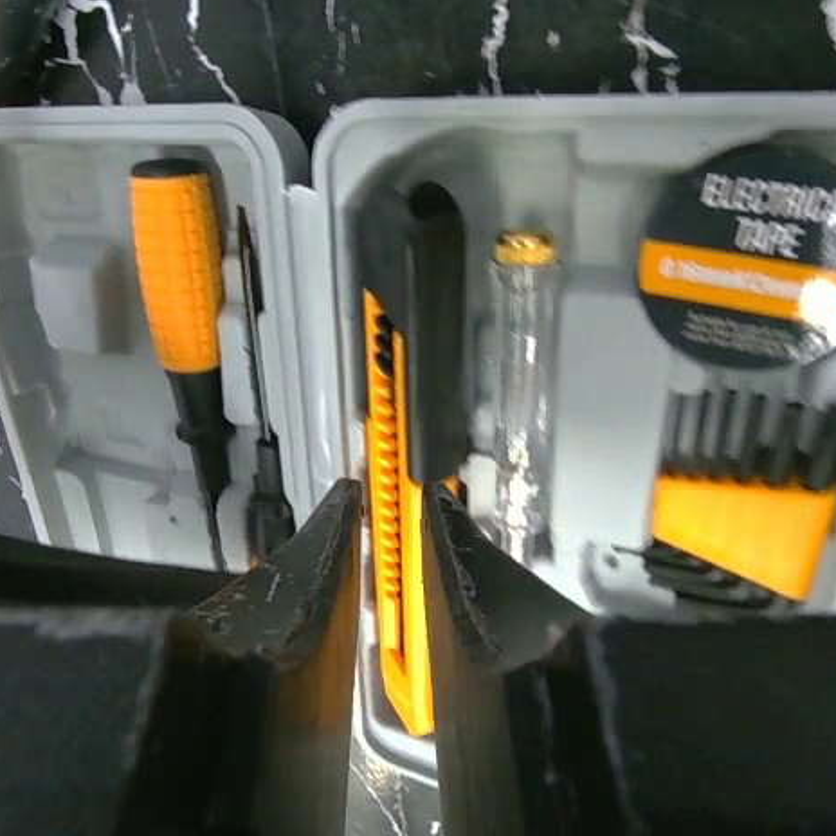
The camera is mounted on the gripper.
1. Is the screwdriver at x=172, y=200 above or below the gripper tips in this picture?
above
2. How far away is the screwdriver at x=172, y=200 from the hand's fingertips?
roughly 0.094 metres
